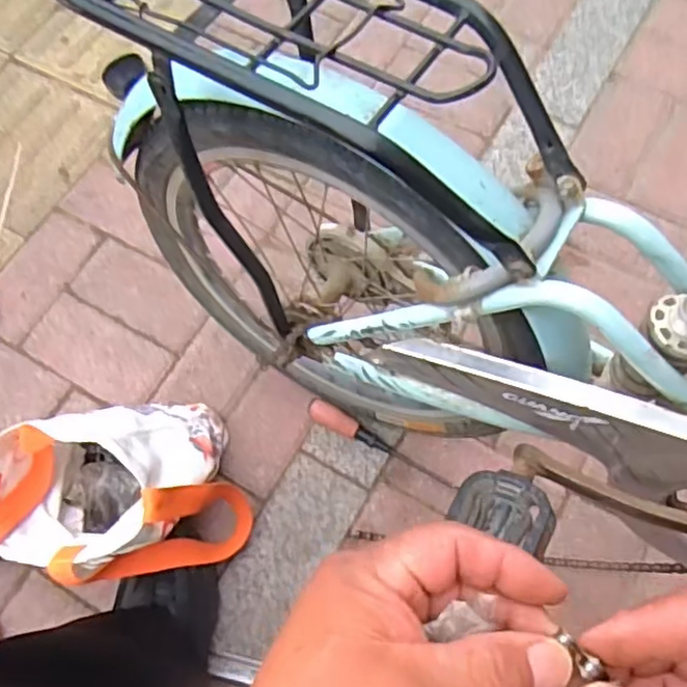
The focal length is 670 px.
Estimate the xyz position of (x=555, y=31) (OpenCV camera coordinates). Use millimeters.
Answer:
(318, -467, 997)

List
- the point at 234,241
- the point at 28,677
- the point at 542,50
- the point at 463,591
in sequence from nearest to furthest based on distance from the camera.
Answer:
the point at 463,591 < the point at 28,677 < the point at 234,241 < the point at 542,50

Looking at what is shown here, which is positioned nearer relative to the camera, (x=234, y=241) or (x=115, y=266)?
(x=234, y=241)

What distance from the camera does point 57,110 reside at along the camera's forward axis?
0.99 m

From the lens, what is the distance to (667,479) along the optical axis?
1.512ft

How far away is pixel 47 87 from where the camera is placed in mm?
995

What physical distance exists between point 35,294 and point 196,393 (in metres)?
0.27

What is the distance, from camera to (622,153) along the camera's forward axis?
35.88 inches

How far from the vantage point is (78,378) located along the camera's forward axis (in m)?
0.85

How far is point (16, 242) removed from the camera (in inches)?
36.06

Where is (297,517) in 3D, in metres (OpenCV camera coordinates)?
(-0.054, 0.203, 0.778)

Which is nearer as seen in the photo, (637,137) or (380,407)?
(380,407)

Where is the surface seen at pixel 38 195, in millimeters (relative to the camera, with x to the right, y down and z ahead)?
(-430, -209, 939)

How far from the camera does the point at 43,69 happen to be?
100.0 centimetres

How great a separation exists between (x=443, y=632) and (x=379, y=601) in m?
0.03

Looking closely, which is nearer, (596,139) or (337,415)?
(337,415)

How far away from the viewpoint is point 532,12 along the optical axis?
101.3cm

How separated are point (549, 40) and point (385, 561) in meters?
0.96

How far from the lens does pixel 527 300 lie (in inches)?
16.71

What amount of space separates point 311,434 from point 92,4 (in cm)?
53.8

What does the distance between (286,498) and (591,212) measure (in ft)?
1.62

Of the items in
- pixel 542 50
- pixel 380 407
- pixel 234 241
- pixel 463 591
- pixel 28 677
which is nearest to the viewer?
pixel 463 591

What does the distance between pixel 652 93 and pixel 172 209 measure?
70.9 centimetres
